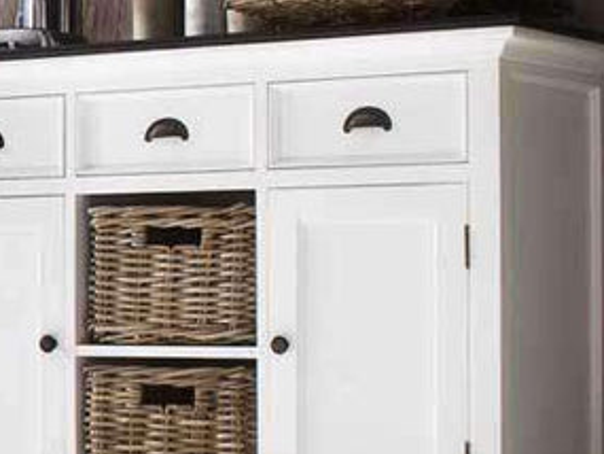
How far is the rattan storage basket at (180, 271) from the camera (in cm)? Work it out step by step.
Edges: (84, 275), (257, 275)
Actual span ≈ 29.6 cm
Span in pixels = 257 - 84 = 173 px
Focal length ≈ 2270 px
Depth = focal length · actual span / span in pixels = 2270 · 29.6 / 173 = 388.4 cm
